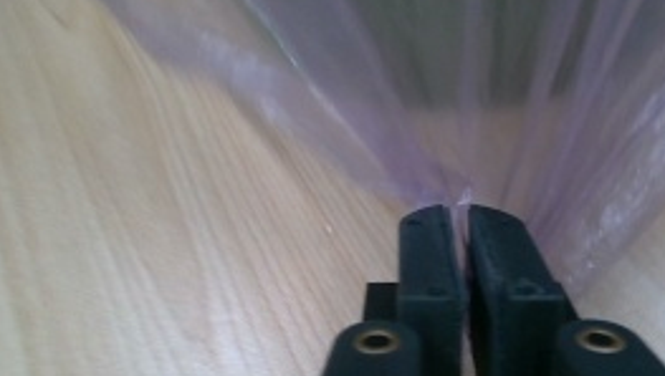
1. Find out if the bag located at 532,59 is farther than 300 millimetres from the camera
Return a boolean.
False
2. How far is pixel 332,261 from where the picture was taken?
About 13 centimetres.
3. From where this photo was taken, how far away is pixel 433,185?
About 13 centimetres.
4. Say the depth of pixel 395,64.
About 15 centimetres.
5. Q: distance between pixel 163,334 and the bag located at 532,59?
About 12 centimetres.
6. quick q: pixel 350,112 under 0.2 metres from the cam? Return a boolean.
True
